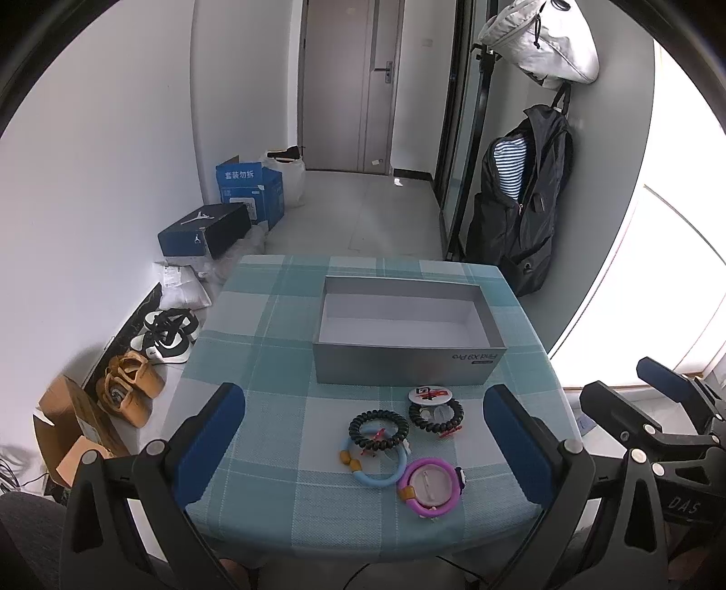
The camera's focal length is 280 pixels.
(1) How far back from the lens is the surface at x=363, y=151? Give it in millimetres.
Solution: 2244 mm.
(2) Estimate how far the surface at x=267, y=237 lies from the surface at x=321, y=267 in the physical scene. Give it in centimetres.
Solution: 107.2 cm.
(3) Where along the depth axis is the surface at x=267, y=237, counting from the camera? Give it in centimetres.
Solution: 135.6 cm.
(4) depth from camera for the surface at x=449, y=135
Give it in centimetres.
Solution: 177.6 cm.
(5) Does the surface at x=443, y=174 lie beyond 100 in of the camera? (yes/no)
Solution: No.
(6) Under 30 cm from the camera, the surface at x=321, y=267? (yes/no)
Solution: No.
